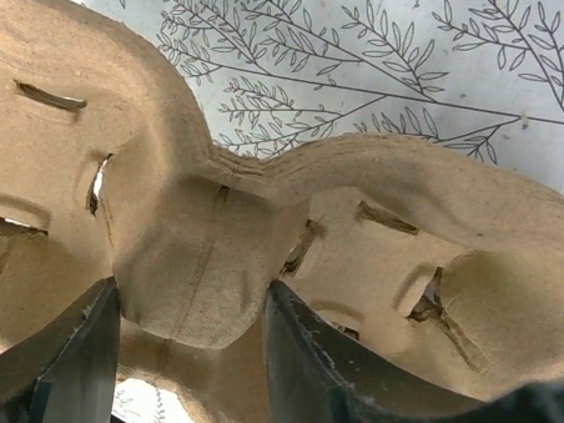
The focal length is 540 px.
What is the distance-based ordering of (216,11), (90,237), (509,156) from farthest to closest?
(216,11) > (509,156) > (90,237)

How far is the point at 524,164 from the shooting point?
0.587 ft

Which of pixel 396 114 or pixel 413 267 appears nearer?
pixel 413 267

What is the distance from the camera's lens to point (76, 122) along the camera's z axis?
0.13m

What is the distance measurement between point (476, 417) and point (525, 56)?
0.494 feet

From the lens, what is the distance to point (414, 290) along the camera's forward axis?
0.515 feet

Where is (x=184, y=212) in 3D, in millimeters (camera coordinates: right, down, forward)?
(-23, 0, 124)

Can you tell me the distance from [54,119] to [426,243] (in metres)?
0.10

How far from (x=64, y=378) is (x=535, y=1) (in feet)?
0.52

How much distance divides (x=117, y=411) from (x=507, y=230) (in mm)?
235

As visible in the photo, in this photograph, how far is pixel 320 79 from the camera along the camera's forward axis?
19.4 centimetres

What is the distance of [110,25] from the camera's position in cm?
11.4

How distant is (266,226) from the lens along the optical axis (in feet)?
0.42

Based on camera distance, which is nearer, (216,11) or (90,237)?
(90,237)

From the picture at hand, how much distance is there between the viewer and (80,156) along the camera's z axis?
13.7 centimetres

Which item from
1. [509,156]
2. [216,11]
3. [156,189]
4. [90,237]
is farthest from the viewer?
[216,11]

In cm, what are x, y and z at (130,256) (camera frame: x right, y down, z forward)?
(-3.7, 1.1, 12.7)

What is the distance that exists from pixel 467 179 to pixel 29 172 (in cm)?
11.0

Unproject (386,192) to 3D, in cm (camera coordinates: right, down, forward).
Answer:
(2.4, -0.4, 13.3)

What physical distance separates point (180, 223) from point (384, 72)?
0.10 metres

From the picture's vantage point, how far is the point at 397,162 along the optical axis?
12.7 cm

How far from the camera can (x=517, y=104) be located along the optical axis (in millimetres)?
175

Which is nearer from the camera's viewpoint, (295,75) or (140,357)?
(140,357)
